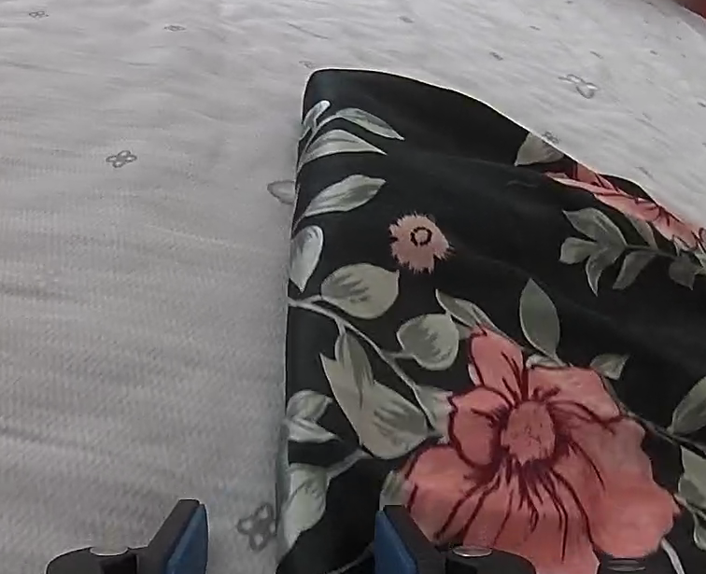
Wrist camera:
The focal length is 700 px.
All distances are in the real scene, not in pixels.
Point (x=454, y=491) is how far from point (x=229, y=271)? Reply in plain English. 0.110 m or so.
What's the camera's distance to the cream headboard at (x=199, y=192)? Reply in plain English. I can't find the cream headboard in this picture.
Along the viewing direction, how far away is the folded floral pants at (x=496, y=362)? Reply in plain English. Roughly 0.222 m from the viewpoint.
